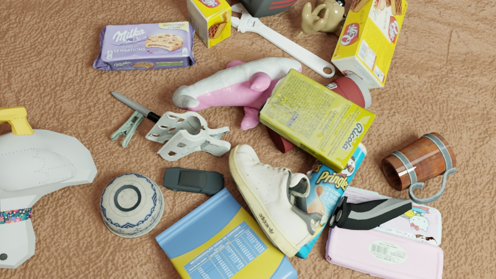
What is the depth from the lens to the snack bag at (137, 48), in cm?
98.5
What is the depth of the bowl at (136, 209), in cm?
84.1
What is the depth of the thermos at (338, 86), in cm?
92.3
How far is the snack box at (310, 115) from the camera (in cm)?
85.0
